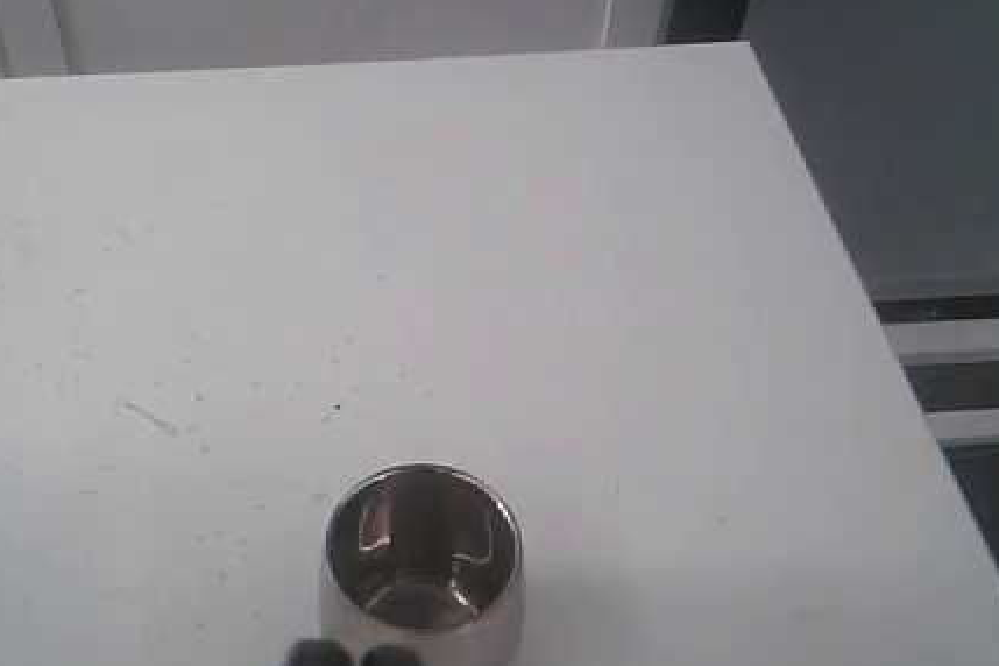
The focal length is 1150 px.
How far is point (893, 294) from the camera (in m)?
1.112
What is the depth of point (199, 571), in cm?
47.0
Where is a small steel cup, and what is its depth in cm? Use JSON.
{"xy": [422, 550], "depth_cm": 43.4}
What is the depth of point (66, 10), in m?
0.782
